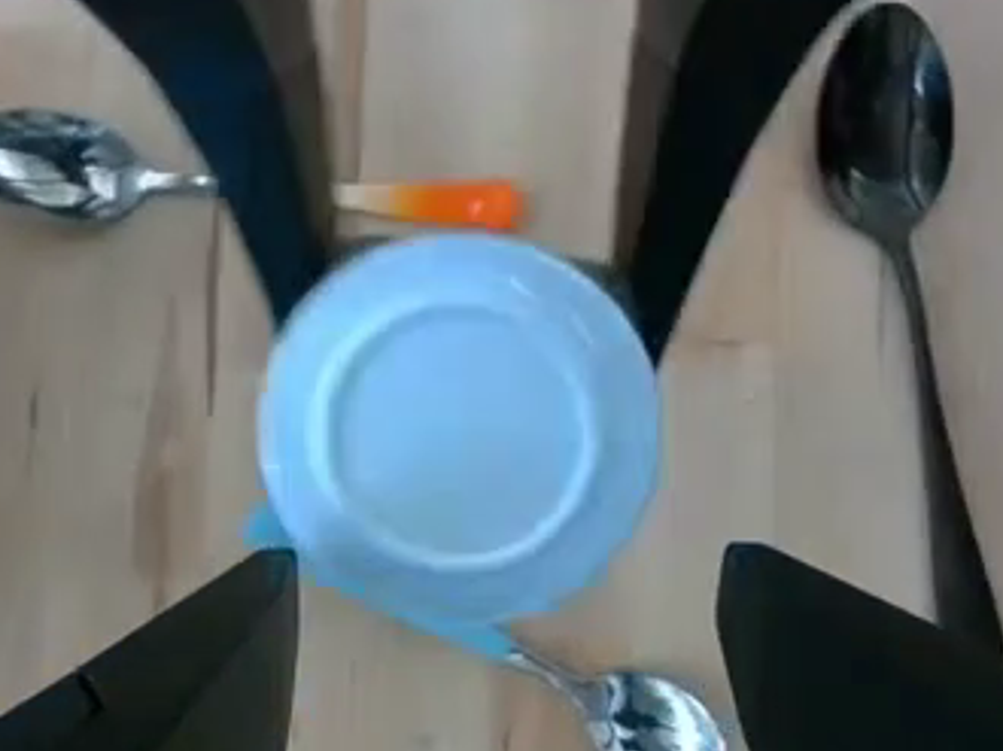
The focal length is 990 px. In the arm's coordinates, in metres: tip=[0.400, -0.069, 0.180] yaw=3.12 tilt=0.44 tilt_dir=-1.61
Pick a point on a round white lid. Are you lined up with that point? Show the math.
Round white lid: at (460, 442)
Spot straight below the gripper: (512, 584)
Offset right in the image ≈ -0.006 m
Offset up in the image ≈ 0.015 m
Image right, in the arm's axes = (cos(yaw), sin(yaw)) = (cos(3.12), sin(3.12)) = (-1.000, 0.022)
Image up, in the arm's axes = (-sin(yaw), cos(yaw)) = (-0.022, -1.000)
Move = offset right * image right + offset up * image up = -0.006 * (-1.000, 0.022) + 0.015 * (-0.022, -1.000) = (0.006, -0.015) m
New position = tip + move = (0.400, -0.069) + (0.006, -0.015) = (0.406, -0.084) m
Length of the move = sqrt(0.006^2 + (-0.015)^2) = 0.016 m
Lined up (within 0.02 m)? 0.016 < 0.02, so yes
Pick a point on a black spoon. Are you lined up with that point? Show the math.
Black spoon: at (895, 162)
Spot straight below the gripper: (512, 584)
Offset right in the image ≈ 0.133 m
Offset up in the image ≈ 0.111 m
Image right, in the arm's axes = (cos(yaw), sin(yaw)) = (cos(3.12), sin(3.12)) = (-1.000, 0.022)
Image up, in the arm's axes = (-sin(yaw), cos(yaw)) = (-0.022, -1.000)
Move = offset right * image right + offset up * image up = 0.133 * (-1.000, 0.022) + 0.111 * (-0.022, -1.000) = (-0.135, -0.108) m
New position = tip + move = (0.400, -0.069) + (-0.135, -0.108) = (0.265, -0.177) m
Length of the move = sqrt((-0.135)^2 + (-0.108)^2) = 0.173 m
Lined up (within 0.02 m)? 0.173 >= 0.02, so no
